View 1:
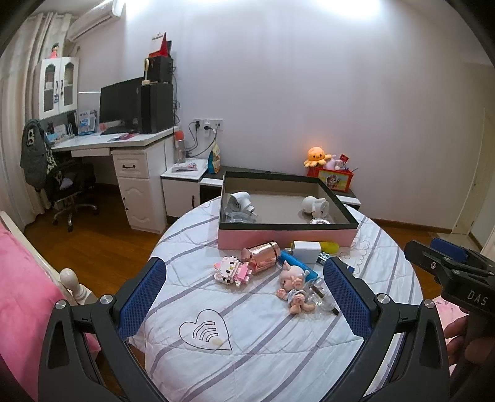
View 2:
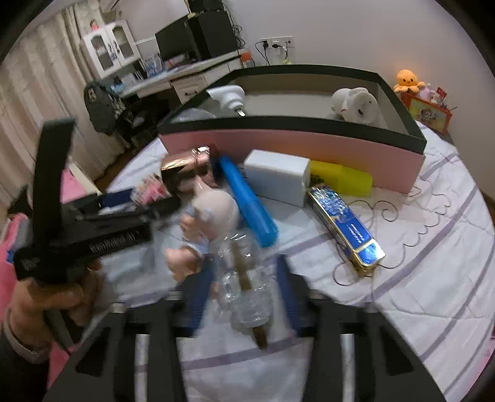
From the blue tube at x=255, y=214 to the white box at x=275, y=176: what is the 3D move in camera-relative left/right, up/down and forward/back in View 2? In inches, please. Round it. 1 to the right; 1 up; 0 forward
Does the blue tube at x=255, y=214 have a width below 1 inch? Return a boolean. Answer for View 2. True
